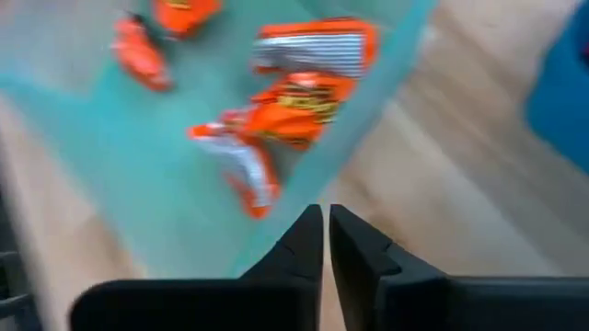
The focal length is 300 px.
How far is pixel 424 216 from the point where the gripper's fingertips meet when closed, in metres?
0.079

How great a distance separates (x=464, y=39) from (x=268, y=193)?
0.482ft

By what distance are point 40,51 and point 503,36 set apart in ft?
1.392

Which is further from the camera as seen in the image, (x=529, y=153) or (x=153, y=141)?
(x=153, y=141)

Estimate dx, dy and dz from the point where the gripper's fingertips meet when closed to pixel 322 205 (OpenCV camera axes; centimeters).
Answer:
(0.3, 0.6, 7.5)

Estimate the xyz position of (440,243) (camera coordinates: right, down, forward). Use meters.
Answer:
(0.074, 0.041, 0.158)

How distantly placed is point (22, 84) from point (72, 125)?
4.28 inches

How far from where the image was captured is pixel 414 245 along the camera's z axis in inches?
6.40

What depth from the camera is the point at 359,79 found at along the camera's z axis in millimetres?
174

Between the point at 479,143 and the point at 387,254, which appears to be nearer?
the point at 387,254

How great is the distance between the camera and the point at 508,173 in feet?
0.500

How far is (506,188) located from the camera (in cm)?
15.2

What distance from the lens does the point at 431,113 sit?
6.70 inches

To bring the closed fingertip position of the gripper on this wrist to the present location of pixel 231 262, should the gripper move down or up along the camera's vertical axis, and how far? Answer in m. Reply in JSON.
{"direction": "down", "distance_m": 0.047}

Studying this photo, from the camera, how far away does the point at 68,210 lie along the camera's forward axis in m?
0.266

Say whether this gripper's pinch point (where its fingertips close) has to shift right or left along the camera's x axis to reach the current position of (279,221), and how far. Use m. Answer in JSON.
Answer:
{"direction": "left", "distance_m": 0.024}

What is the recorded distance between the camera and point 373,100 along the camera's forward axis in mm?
180

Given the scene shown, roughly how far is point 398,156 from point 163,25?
8.06 inches

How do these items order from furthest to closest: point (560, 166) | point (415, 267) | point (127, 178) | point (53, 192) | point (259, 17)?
1. point (53, 192)
2. point (127, 178)
3. point (259, 17)
4. point (560, 166)
5. point (415, 267)

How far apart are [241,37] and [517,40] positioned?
17.8 cm

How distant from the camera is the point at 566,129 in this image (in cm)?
13.5

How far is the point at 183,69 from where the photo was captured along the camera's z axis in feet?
0.791

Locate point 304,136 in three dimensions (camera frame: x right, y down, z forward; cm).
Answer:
(0.2, -1.8, 18.2)

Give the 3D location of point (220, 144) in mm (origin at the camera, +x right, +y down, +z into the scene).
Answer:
(-52, -14, 195)

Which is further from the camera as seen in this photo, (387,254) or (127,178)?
(127,178)

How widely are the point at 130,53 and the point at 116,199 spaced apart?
118 millimetres

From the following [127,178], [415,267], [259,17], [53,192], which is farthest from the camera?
[53,192]
